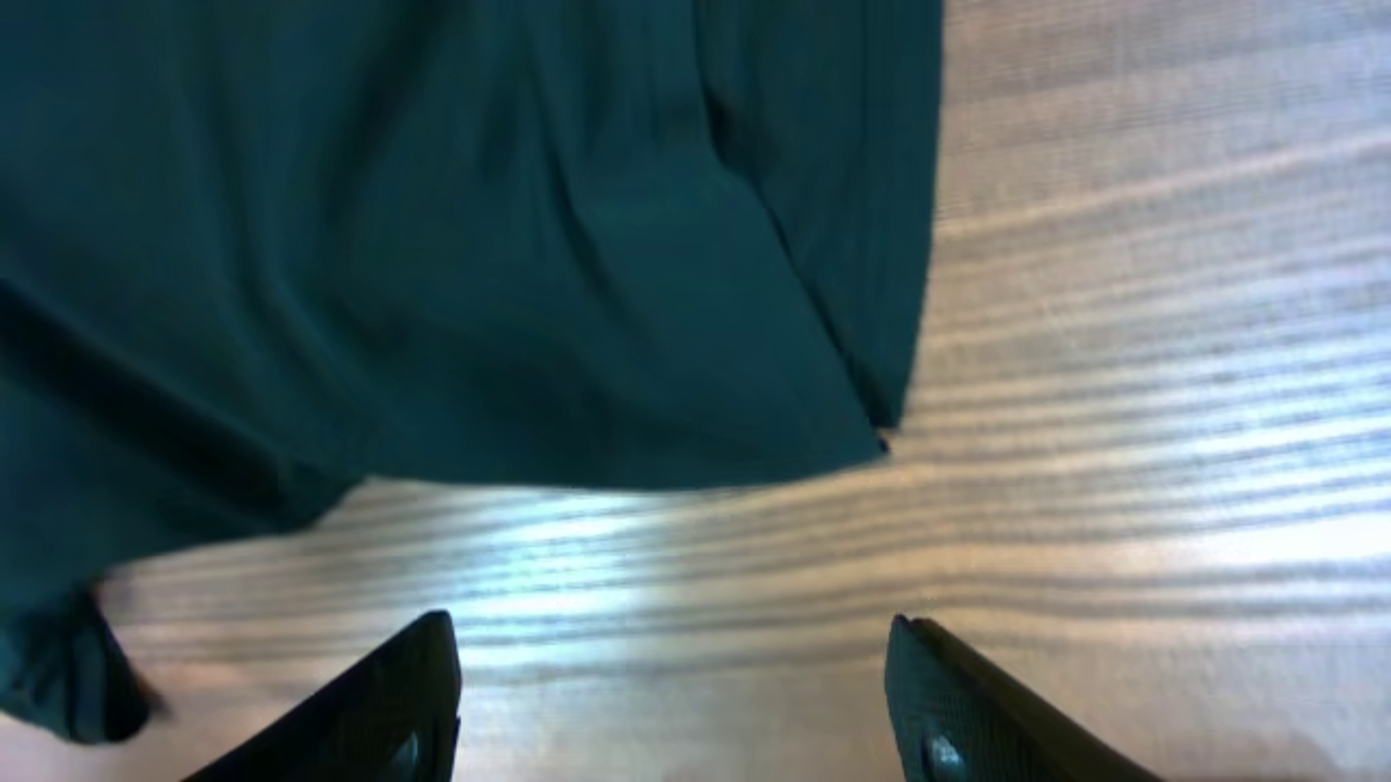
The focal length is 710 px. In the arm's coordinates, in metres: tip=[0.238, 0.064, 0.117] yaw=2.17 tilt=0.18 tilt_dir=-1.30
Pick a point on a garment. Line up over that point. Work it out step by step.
Garment: pixel (431, 240)
Going straight down, the gripper lands at: (763, 355)
Offset right in the image ≈ -0.104 m
Offset up in the image ≈ 0.031 m
Image right, in the arm's axes = (cos(yaw), sin(yaw)) = (cos(2.17), sin(2.17)) = (-0.564, 0.826)
Image up, in the arm's axes = (-sin(yaw), cos(yaw)) = (-0.826, -0.564)
Move = offset right × image right + offset up × image up = -0.104 × (-0.564, 0.826) + 0.031 × (-0.826, -0.564) = (0.033, -0.103) m
New position = tip + move = (0.238, 0.064) + (0.033, -0.103) = (0.271, -0.039) m
Distance to move = √(0.033² + (-0.103)²) = 0.108 m
Already lined up (within 0.02 m)? 0.108 ≥ 0.02, so no
